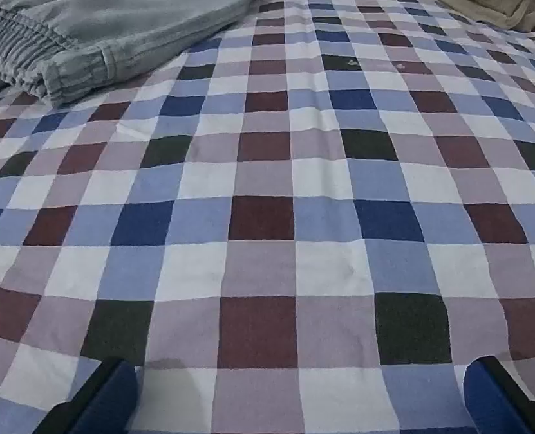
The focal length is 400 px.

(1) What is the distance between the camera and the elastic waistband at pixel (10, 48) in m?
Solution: About 0.267 m.
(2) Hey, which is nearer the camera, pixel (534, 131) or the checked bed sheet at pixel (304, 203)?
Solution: The checked bed sheet at pixel (304, 203).
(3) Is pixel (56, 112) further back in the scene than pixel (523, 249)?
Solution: Yes.
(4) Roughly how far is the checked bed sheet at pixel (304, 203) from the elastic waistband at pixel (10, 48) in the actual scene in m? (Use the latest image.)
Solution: About 0.297 m.
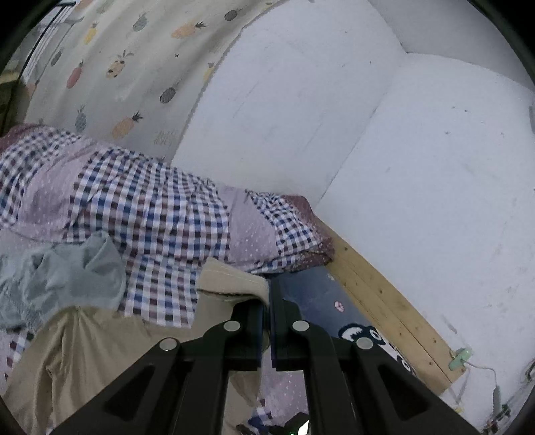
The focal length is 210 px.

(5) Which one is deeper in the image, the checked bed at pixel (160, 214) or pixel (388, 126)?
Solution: Pixel (388, 126).
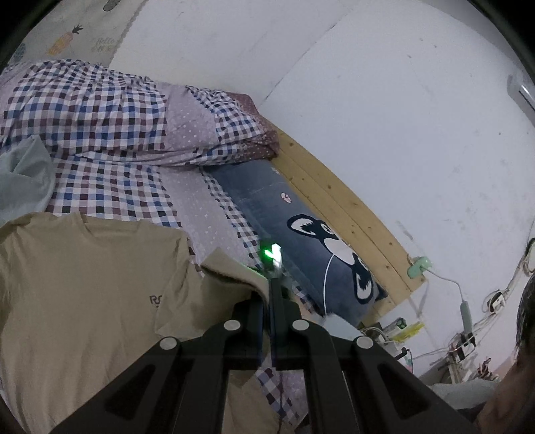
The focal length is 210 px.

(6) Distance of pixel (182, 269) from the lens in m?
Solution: About 0.479 m.
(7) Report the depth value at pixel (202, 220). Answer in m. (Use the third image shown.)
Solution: About 0.692 m.
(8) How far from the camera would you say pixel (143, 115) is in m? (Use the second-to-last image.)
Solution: About 0.795 m.
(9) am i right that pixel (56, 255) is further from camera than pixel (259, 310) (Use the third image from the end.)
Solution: Yes.
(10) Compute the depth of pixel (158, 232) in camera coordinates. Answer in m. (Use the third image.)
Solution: About 0.508 m.
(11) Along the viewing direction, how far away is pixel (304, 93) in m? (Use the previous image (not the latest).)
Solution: About 1.061 m.
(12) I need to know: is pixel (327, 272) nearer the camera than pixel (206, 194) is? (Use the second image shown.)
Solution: No.
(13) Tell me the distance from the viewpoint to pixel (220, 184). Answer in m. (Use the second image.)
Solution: About 1.108 m.
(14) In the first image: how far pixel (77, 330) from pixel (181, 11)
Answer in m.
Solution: About 0.295 m.
